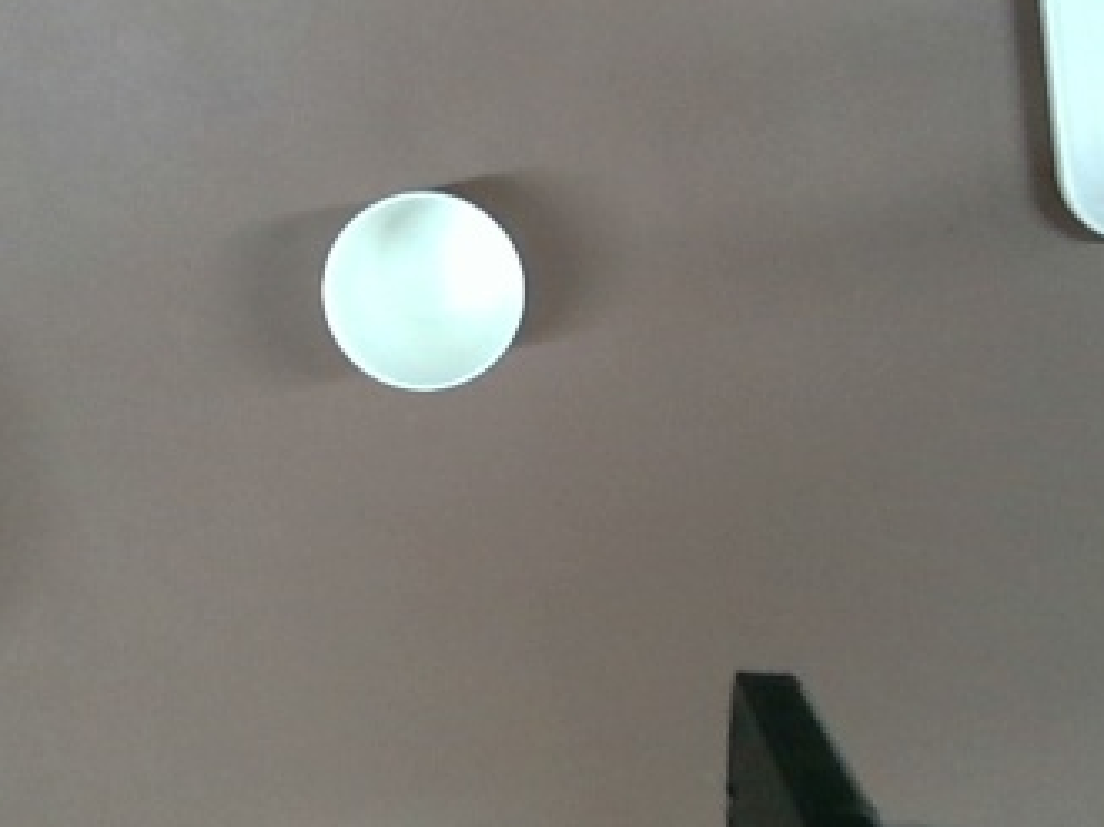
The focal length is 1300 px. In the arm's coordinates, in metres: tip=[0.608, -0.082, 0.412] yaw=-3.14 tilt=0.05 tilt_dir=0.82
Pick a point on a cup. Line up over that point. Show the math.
Cup: pixel (423, 272)
Going straight down, the gripper lands at: (437, 293)
Error right in the image ≈ -0.005 m
Error up in the image ≈ 0.008 m
Image right, in the arm's axes = (cos(yaw), sin(yaw)) = (cos(-3.14), sin(-3.14)) = (-1.000, -0.002)
Image up, in the arm's axes = (-sin(yaw), cos(yaw)) = (0.002, -1.000)
Move = error right · image right + error up · image up = -0.005 · (-1.000, -0.002) + 0.008 · (0.002, -1.000) = (0.005, -0.008) m
Goal = tip + move = (0.608, -0.082) + (0.005, -0.008) = (0.613, -0.090) m
Length of the move = √(0.005² + (-0.008)²) = 0.009 m
Lined up before moving (within 0.02 m)? 0.009 < 0.02, so yes
